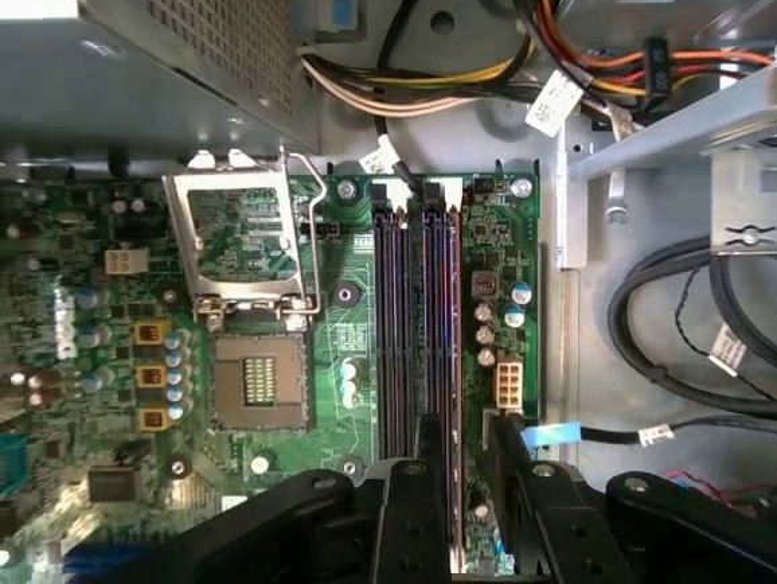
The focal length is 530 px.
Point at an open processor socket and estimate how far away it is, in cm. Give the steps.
Position in the image: (254, 382)
Opposite edges: (213, 382), (304, 382)
Size in pixels = 304 − 213 = 91 px
Actual size ≈ 3.9 cm
Depth = focal length × actual size ÷ size in pixels = 530 × 3.9 ÷ 91 = 22.7 cm
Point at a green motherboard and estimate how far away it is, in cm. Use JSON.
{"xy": [79, 382], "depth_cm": 22.7}
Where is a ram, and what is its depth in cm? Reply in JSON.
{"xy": [455, 343], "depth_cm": 21.2}
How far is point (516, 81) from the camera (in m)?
0.216
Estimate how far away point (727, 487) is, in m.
0.240
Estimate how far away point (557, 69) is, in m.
0.177
